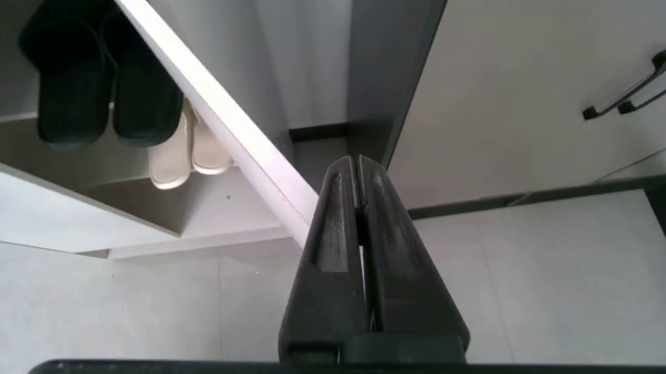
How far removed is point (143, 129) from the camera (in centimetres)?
40.8

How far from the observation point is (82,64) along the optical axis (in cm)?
42.3

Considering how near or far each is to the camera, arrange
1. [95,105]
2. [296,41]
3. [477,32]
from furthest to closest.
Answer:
1. [296,41]
2. [95,105]
3. [477,32]

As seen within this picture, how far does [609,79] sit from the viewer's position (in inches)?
15.54

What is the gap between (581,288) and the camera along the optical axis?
962 mm

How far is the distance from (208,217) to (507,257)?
841mm

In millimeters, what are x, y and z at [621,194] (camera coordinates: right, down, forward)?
(876, 32, 1021)

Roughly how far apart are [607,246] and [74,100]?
128.9cm

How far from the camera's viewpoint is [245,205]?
88.7cm

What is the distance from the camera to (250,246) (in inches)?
39.85

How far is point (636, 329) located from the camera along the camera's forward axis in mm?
935

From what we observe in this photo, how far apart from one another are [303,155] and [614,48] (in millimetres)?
826

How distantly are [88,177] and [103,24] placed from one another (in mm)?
355

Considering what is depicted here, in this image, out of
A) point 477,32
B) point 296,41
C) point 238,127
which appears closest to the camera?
point 238,127

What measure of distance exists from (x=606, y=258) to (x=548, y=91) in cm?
85.7

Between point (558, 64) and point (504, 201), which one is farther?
point (504, 201)

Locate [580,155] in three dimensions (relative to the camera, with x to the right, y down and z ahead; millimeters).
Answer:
(466, -55, 635)

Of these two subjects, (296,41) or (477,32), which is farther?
(296,41)

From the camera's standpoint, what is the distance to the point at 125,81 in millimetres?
425

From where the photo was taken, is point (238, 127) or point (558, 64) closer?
point (238, 127)

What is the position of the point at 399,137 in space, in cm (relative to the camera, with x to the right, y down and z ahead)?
(9.0, -6.2, 45.2)

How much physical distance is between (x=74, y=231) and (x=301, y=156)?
60.4cm

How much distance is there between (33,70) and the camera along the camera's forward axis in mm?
437
